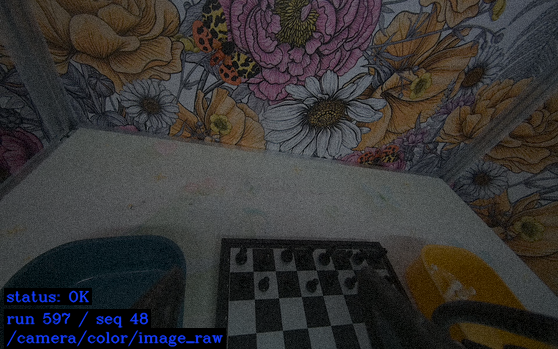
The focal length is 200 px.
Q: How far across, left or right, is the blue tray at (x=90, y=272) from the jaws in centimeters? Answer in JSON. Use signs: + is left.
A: {"left_cm": 23.5}
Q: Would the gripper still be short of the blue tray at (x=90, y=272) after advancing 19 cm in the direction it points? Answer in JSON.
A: {"answer": false}
